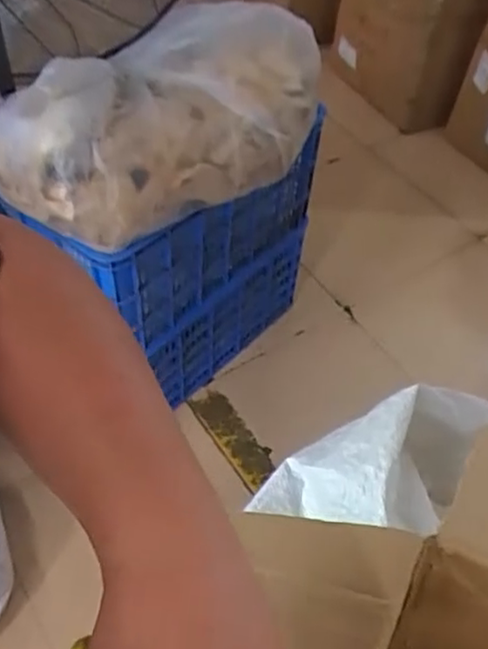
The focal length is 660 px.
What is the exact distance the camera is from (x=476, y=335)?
5.791 feet

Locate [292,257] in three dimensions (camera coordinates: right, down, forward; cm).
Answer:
(11.5, -15.9, 157.8)

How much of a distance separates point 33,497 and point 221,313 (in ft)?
1.818

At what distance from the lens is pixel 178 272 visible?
1202mm

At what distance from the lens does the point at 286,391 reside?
1596 millimetres

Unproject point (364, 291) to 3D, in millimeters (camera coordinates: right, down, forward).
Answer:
(319, -86, 1752)

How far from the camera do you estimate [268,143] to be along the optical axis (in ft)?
3.587

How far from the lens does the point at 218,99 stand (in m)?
1.056

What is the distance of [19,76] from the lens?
127.0 cm

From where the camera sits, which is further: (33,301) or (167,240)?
(167,240)

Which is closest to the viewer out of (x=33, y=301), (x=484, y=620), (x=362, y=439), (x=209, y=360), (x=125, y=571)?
(x=125, y=571)

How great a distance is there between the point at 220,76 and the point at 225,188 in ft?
0.565

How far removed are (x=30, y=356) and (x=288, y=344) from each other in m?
1.393

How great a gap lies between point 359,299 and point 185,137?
2.794ft

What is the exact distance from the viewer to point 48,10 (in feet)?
3.568

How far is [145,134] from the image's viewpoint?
3.249ft

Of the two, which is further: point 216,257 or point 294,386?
point 294,386

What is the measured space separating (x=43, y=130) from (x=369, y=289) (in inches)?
40.92

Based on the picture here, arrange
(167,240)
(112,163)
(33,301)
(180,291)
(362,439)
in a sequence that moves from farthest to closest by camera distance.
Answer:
1. (180,291)
2. (167,240)
3. (112,163)
4. (362,439)
5. (33,301)

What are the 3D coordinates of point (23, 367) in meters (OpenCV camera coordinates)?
(-0.101, 0.020, 0.298)

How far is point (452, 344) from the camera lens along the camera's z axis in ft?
5.770

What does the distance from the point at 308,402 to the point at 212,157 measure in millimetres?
733

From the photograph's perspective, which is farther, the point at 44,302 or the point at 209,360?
the point at 209,360
